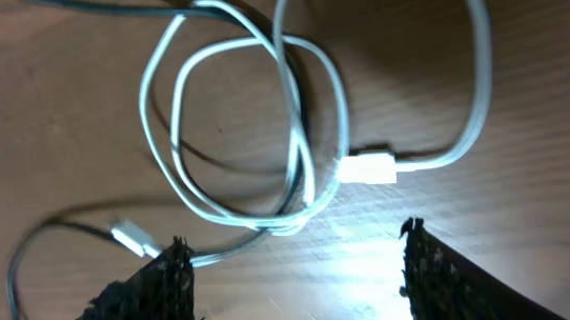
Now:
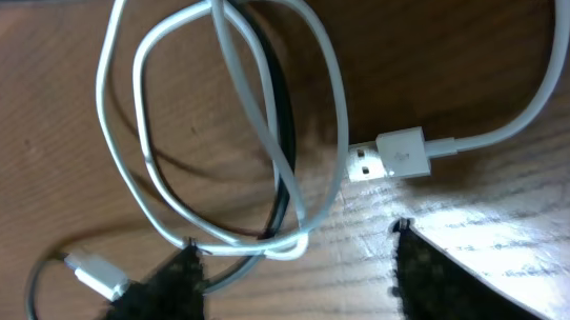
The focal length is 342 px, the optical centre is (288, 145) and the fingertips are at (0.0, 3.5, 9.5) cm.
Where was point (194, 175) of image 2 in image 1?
[212, 165]
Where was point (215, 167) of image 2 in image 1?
[232, 161]
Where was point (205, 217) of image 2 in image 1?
[217, 200]
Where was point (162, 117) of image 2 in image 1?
[193, 116]
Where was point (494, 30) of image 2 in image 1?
[442, 96]
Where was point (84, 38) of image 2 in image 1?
[135, 44]
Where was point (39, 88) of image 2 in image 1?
[77, 77]
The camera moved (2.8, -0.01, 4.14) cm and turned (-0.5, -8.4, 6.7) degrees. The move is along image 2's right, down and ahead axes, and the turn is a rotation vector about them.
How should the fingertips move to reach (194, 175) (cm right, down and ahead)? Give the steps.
Match in image 1: (212, 165)
Lens distortion: small
With the camera's turn undone = (212, 165) rotated by (0.5, 8.4, -6.7) degrees = (266, 167)
Shift in x = 266 − 194 = 72 px
Pixels from centre = 266 − 288 = -22 px
Depth = (focal length × move right − pixels from centre × move ahead) ÷ shift = (342 × 2.8 − (-22) × 4.14) ÷ 72 = (957.6 − (-91.08)) ÷ 72 = 1048.68 ÷ 72 = 14.6 cm
Right of the camera = (x − centre x) × depth ÷ focal length = (194 − 288) × 14.6 ÷ 342 = -4.0 cm
Down from the camera = (y − centre y) × depth ÷ focal length = (175 − 145) × 14.6 ÷ 342 = 1.3 cm
Offset = (right, down, depth) − fingertips = (-4.0, 1.3, 14.6) − (0.0, 3.5, 9.5) = (-4.0, -2.2, 5.1) cm
Between the fingers? no
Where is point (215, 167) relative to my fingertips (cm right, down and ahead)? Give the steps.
Match in image 1: (232, 161)
Lens distortion: small
With the camera's turn undone = (232, 161) rotated by (0.5, 8.4, -6.7) degrees = (285, 161)
Shift in x = 285 − 215 = 70 px
Pixels from centre = 285 − 288 = -3 px
Depth = (focal length × move right − pixels from centre × move ahead) ÷ shift = (342 × 2.8 − (-3) × 4.14) ÷ 70 = (957.6 − (-12.42)) ÷ 70 = 970.02 ÷ 70 = 13.9 cm
Right of the camera = (x − centre x) × depth ÷ focal length = (215 − 288) × 13.9 ÷ 342 = -3.0 cm
Down from the camera = (y − centre y) × depth ÷ focal length = (167 − 145) × 13.9 ÷ 342 = 0.9 cm
Offset = (right, down, depth) − fingertips = (-3.0, 0.9, 13.9) − (0.0, 3.5, 9.5) = (-3.0, -2.6, 4.4) cm
Between the fingers? no
